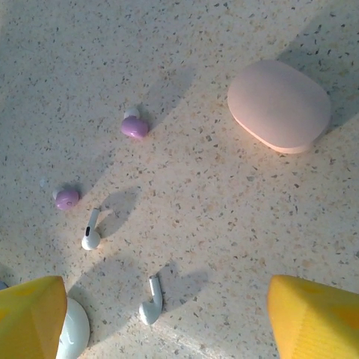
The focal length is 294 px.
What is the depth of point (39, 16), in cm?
30.4
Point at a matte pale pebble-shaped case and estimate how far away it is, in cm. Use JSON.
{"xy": [279, 104], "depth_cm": 15.9}
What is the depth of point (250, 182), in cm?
18.7
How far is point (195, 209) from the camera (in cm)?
20.3
